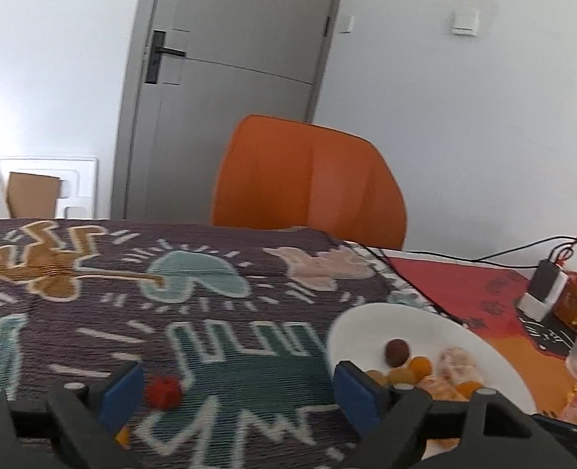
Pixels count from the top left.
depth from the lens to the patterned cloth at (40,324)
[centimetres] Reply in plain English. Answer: About 25.7 cm from the camera.
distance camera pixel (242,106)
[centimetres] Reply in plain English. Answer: The depth is 167.4 cm.
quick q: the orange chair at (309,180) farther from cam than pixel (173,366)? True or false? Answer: true
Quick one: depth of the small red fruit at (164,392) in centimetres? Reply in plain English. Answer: The small red fruit at (164,392) sits about 22.3 cm away.
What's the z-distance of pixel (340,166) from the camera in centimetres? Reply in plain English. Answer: Roughly 89.5 cm from the viewpoint.
